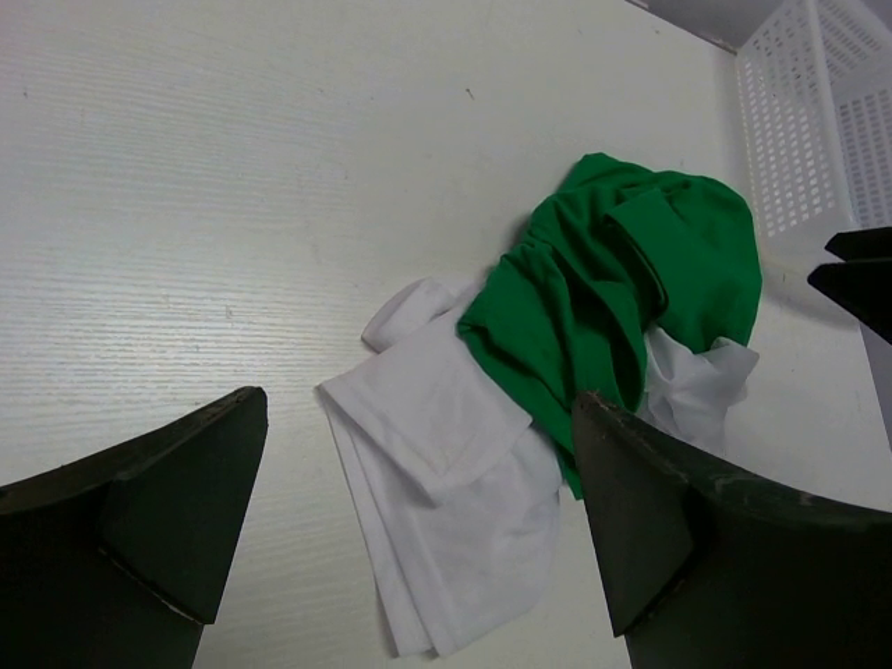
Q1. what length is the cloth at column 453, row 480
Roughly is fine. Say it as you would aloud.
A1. nine inches

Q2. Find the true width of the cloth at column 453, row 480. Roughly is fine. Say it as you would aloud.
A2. five inches

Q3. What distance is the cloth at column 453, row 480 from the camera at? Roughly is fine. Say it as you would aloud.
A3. twelve inches

